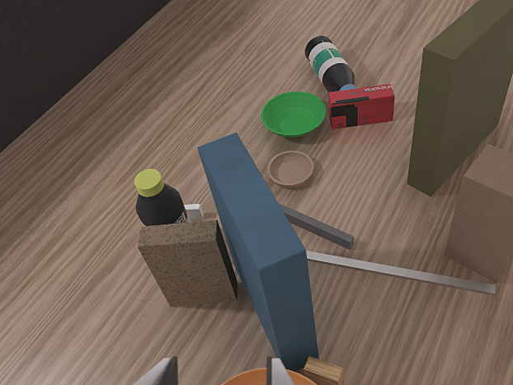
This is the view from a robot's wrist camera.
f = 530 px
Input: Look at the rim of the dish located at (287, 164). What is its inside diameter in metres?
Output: 0.059m
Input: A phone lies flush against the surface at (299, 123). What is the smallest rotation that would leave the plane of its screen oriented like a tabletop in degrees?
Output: 0 degrees
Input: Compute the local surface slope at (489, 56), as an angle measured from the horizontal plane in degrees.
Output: 90 degrees
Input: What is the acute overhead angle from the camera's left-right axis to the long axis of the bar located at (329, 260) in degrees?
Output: 18 degrees
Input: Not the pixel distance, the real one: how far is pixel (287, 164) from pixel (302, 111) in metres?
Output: 0.109m
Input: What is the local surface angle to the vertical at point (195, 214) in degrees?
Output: 0 degrees
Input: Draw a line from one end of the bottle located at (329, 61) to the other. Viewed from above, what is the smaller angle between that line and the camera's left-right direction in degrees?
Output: 74 degrees
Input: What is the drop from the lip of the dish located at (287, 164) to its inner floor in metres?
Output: 0.012m
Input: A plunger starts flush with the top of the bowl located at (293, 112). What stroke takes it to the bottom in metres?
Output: 0.025m
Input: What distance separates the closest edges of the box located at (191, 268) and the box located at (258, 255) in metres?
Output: 0.005m
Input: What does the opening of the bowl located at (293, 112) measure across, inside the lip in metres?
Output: 0.092m
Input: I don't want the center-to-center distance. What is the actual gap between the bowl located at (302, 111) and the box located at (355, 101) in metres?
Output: 0.006m
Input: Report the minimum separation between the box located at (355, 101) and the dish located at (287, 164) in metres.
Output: 0.073m
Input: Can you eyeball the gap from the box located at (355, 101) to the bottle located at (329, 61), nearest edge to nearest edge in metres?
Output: 0.008m
